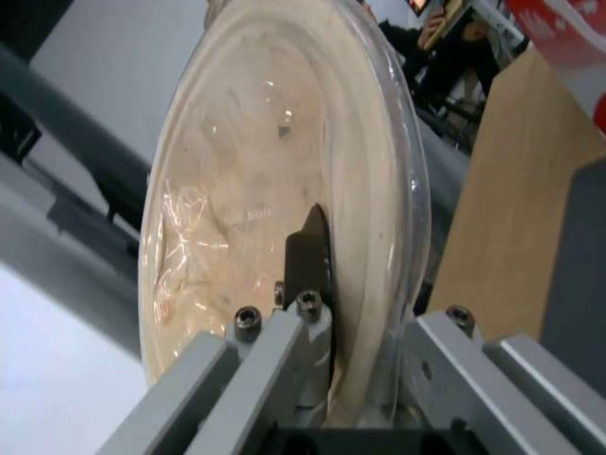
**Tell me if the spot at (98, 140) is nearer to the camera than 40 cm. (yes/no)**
No.

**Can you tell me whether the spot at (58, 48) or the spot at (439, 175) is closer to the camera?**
The spot at (439, 175).

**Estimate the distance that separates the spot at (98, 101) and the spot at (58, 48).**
Around 45.1 cm.

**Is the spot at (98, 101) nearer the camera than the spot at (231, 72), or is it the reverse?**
The spot at (231, 72).

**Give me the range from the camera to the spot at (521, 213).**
Around 54.5 cm.

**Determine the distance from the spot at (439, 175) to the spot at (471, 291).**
Around 66.1 cm.

